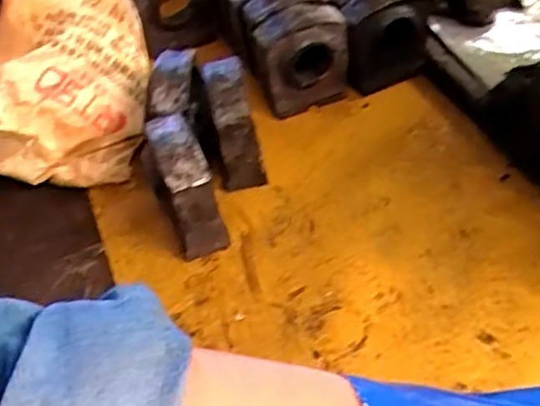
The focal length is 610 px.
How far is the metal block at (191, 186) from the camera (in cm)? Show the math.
Opposite edges: (162, 116), (212, 252)
Physical size ≈ 22.0 cm
Size in the image = √((212 − 162)² + (252 − 116)²) = 145 px
Depth = focal length × physical size / size in the image = 610 × 22.0 / 145 = 92.6 cm
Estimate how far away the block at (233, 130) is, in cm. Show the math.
Opposite edges: (220, 59), (248, 188)
Physical size ≈ 21.6 cm
Size in the image = √((248 − 220)² + (188 − 59)²) = 132 px
Depth = focal length × physical size / size in the image = 610 × 21.6 / 132 = 99.8 cm
